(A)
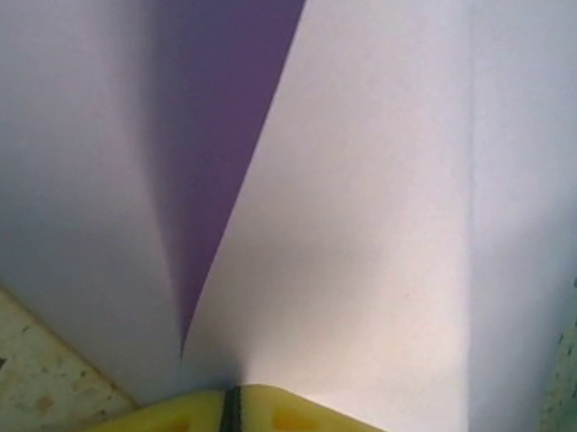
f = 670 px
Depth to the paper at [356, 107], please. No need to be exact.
approximately 91 mm
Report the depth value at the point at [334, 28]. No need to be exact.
approximately 84 mm
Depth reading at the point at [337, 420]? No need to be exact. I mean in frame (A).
approximately 80 mm
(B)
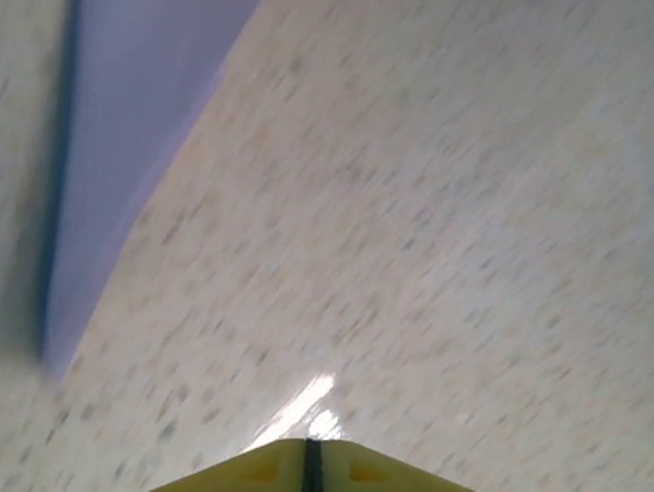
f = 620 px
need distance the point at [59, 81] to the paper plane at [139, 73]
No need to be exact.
approximately 21 mm
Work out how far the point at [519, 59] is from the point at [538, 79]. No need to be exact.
approximately 13 mm
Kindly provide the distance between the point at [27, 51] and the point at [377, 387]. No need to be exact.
approximately 136 mm
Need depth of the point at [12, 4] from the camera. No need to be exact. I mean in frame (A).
approximately 58 mm
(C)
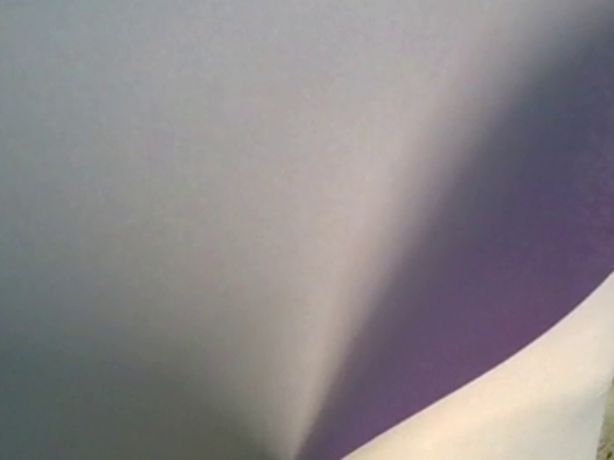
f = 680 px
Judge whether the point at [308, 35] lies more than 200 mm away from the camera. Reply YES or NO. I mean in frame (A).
NO
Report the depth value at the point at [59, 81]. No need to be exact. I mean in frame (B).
approximately 145 mm
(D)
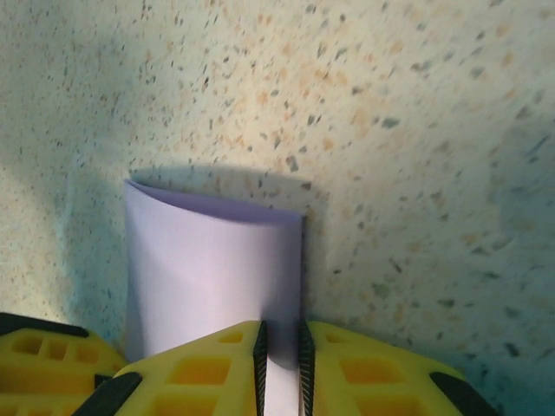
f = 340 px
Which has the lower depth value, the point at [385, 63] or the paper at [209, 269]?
the point at [385, 63]
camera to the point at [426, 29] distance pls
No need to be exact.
approximately 71 mm
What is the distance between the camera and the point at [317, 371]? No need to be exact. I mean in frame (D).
approximately 66 mm
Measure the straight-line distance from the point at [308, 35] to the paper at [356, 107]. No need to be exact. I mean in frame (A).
approximately 14 mm
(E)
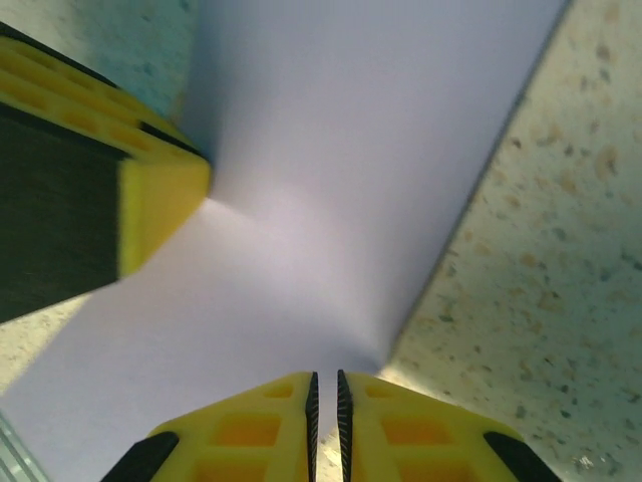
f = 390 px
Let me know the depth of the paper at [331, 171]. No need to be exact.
approximately 105 mm
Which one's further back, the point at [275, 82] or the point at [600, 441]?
the point at [275, 82]
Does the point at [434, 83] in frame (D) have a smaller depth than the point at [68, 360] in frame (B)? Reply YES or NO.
YES
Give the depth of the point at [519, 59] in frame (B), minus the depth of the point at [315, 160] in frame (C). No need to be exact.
174 mm
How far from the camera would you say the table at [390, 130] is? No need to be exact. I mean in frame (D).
approximately 77 mm
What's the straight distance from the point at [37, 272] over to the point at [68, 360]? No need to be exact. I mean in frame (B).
approximately 22 mm
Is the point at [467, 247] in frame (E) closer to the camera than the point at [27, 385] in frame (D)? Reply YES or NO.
YES
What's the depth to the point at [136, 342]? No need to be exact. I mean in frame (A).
approximately 80 mm
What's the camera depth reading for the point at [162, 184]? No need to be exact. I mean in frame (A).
approximately 75 mm
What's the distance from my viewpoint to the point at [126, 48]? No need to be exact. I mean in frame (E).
approximately 142 mm
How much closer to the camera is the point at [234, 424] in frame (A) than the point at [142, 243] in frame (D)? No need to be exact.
59 mm
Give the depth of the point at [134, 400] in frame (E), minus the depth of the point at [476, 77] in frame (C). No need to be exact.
95 mm
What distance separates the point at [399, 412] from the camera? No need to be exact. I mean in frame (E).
approximately 70 mm
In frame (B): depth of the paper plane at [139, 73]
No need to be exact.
approximately 157 mm
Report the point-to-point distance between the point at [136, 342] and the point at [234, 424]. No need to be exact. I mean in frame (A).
approximately 15 mm
